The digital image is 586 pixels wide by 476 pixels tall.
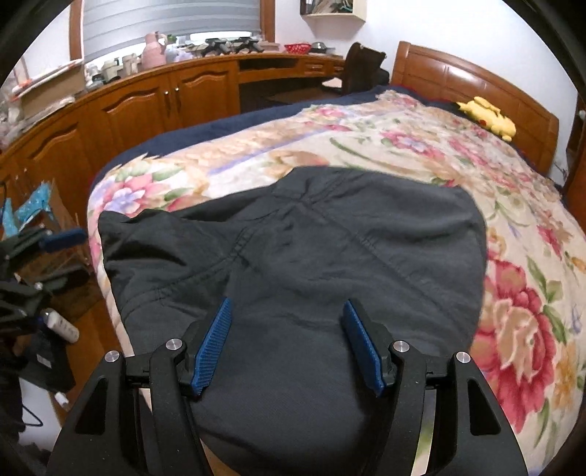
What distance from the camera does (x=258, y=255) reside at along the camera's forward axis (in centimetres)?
16.4

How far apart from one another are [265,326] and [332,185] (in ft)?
0.501

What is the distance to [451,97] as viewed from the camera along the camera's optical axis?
1.051m

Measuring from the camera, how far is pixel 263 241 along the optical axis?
0.173 metres

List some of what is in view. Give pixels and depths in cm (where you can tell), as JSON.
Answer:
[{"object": "wooden cabinet run", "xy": [146, 106], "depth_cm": 71.6}, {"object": "bottle", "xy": [60, 324]}]

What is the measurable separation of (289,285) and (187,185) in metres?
0.290

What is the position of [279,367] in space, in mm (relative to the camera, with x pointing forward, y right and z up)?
(101, -4, -62)

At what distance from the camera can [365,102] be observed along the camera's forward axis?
940mm

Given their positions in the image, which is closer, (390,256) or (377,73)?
(390,256)

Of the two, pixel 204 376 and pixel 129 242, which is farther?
pixel 129 242

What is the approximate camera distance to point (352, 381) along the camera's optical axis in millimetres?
92

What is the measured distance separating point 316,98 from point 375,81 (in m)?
0.479

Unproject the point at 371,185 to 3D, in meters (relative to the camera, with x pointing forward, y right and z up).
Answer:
(0.210, 0.085, 0.058)

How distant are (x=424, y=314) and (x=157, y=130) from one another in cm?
114.2

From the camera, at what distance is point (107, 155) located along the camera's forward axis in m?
0.699

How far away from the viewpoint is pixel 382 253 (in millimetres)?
163

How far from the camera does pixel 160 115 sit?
0.796 metres

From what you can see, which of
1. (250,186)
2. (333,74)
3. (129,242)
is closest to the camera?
(129,242)
